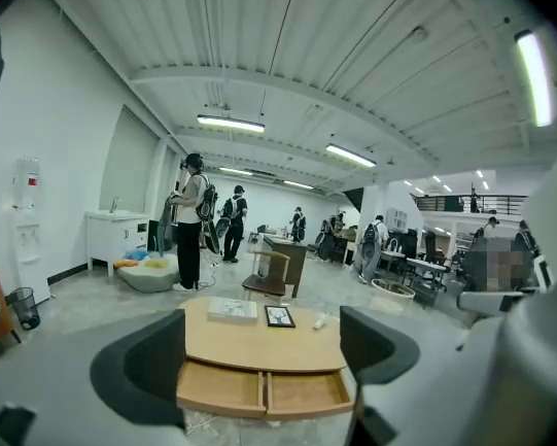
Prompt: does the camera sit more than 10 metres from the surface at (221,196)
Yes or no?
Response: No.

Prompt: How far off is the surface at (355,111) from whoever took this picture (m)? Reply in plain English.
Response: The surface at (355,111) sits 1.88 metres from the camera.

Prompt: Give the depth of the surface at (260,177) relative to the camera. Give it in m. Reply in plain English.
Response: The distance between the lens and the surface at (260,177) is 4.78 metres.

Prompt: Identify whichever of the surface at (195,101) and the surface at (296,162) lies farther from the camera. Reply in plain English.
Response: Of the two, the surface at (195,101) and the surface at (296,162), the farther is the surface at (296,162).

Prompt: For my depth test, please say which of the surface at (284,215) and the surface at (269,280) is the farther object. Reply in plain English.
Response: Of the pair the surface at (284,215) and the surface at (269,280), the one farther out is the surface at (284,215).

Prompt: Please compute the straight-line distance between the surface at (355,111) and the surface at (269,280). Give it in m. Reply in plain English.
Response: As the crow flies, the surface at (355,111) to the surface at (269,280) is 2.50 metres.

Prompt: Length of the straight line joining the surface at (284,215) and the surface at (195,101) (m)? Reply in plain English.
Response: Taking depth into account, the surface at (284,215) and the surface at (195,101) are 3.87 metres apart.

